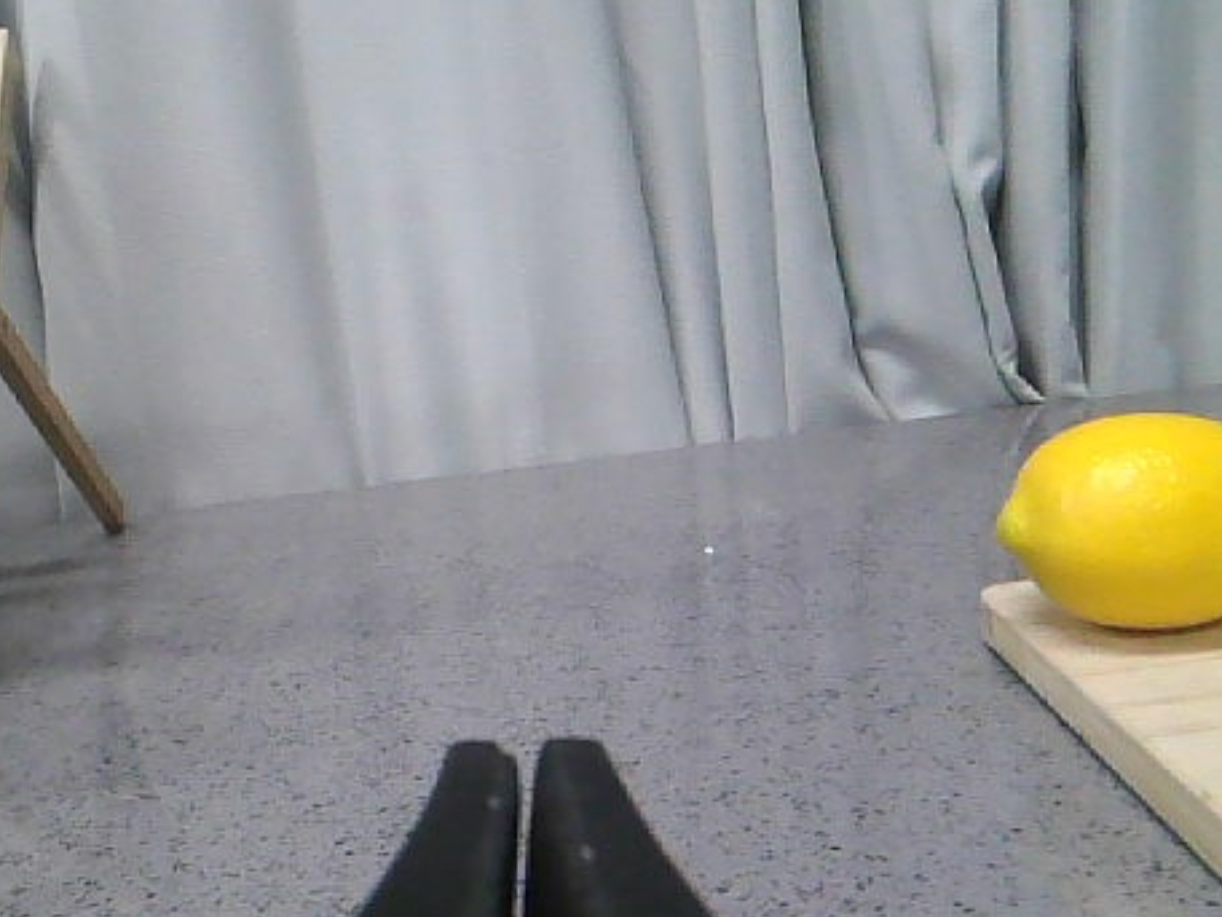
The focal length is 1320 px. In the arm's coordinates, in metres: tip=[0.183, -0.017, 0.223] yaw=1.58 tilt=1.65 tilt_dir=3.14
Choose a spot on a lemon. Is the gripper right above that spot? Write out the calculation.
Lemon: pixel (1159, 518)
Going straight down, the gripper lands: below the picture
Offset right in the picture ≈ 0.171 m
Offset up in the picture ≈ 0.246 m
Picture right, in the arm's axes = (cos(yaw), sin(yaw)) = (cos(1.58), sin(1.58)) = (-0.009, 1.000)
Picture up, in the arm's axes = (-sin(yaw), cos(yaw)) = (-1.000, -0.009)
Move = offset right × picture right + offset up × picture up = 0.171 × (-0.009, 1.000) + 0.246 × (-1.000, -0.009) = (-0.248, 0.169) m
Target = tip + move = (0.183, -0.017) + (-0.248, 0.169) = (-0.065, 0.152) m
Distance to move = √((-0.248)² + 0.169²) = 0.300 m
Lined up (within 0.02 m)? 0.300 ≥ 0.02, so no
